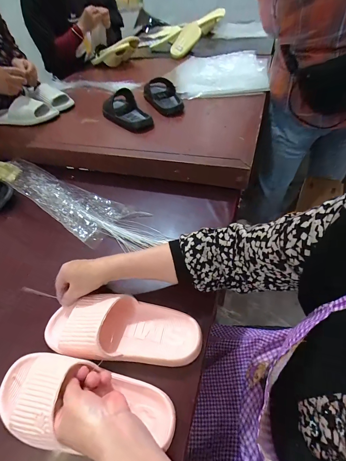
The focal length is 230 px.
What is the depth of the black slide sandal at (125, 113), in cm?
76.7
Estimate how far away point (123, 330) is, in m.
0.35
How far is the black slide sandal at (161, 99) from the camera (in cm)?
83.3
